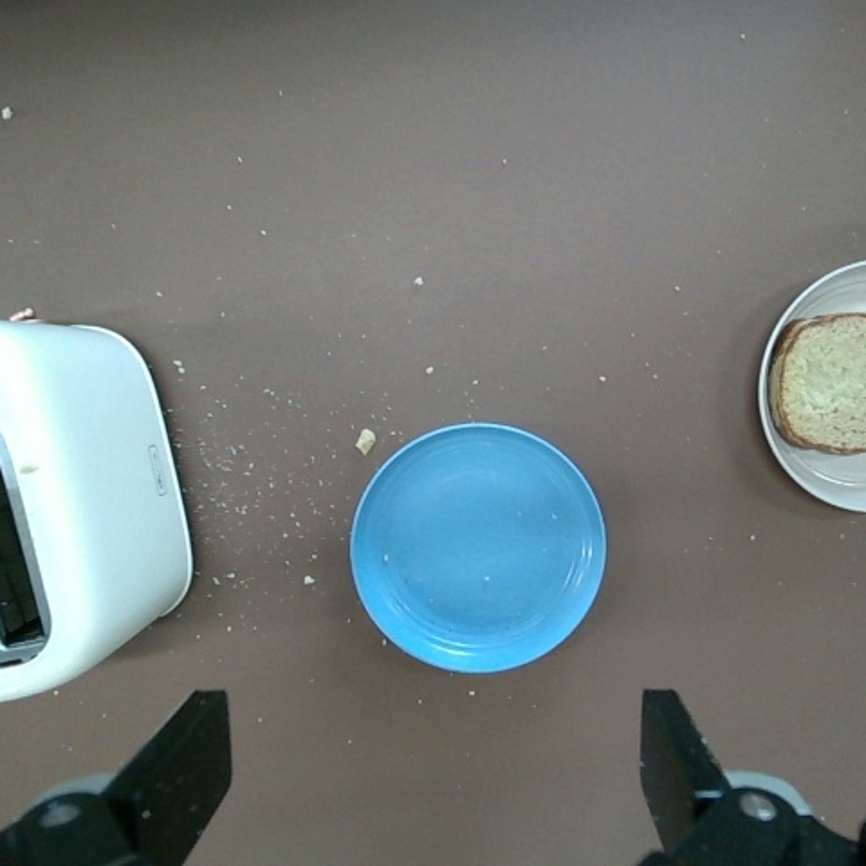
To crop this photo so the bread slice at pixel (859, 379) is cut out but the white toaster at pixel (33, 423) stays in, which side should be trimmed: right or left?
Right.
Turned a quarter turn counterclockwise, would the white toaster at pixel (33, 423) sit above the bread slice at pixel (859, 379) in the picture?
No.
